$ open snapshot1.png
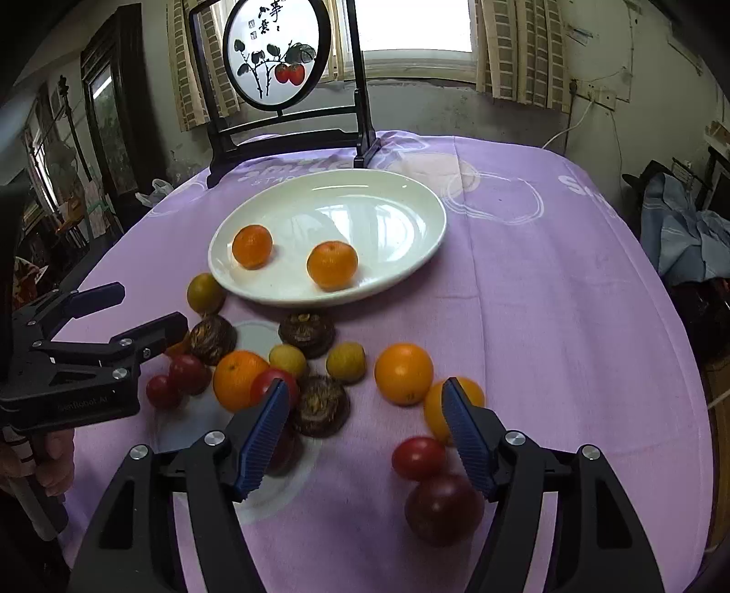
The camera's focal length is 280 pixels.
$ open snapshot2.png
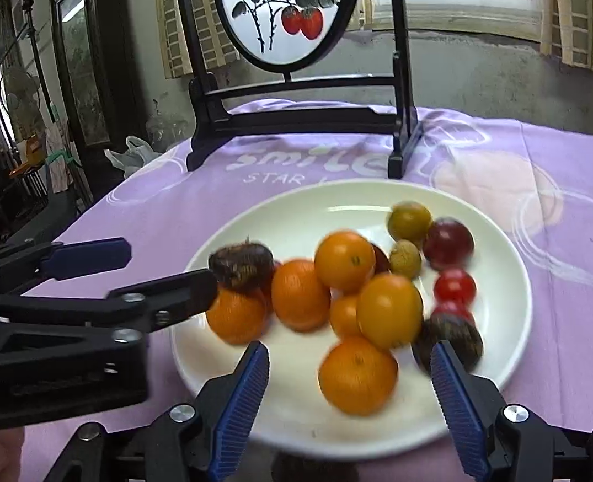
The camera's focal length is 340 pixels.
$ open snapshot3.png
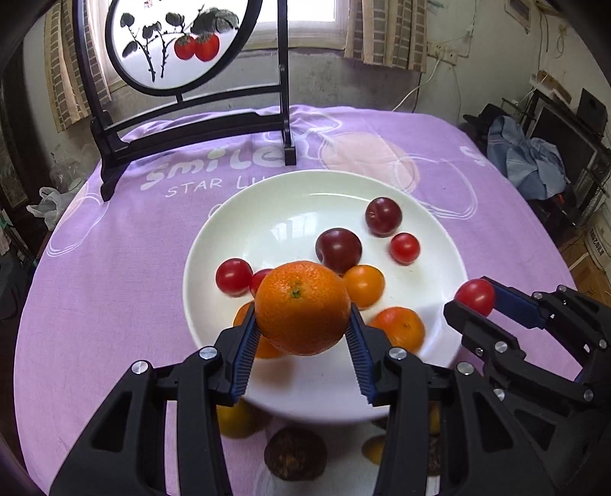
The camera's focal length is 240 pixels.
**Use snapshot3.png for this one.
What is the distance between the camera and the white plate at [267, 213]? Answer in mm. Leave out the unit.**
250

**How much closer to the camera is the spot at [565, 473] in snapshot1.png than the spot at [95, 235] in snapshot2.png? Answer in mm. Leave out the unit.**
371

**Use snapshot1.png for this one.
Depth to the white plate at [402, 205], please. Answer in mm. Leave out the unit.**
319

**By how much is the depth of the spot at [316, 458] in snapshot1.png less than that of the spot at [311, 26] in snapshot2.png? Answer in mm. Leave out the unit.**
212

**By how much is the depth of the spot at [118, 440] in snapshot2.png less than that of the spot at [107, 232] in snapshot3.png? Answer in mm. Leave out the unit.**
178

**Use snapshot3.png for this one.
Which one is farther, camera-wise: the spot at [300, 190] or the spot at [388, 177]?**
spot at [388, 177]

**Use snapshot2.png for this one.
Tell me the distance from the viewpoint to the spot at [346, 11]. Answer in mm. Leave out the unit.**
319

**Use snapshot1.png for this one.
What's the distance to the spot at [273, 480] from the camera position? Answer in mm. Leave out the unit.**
148

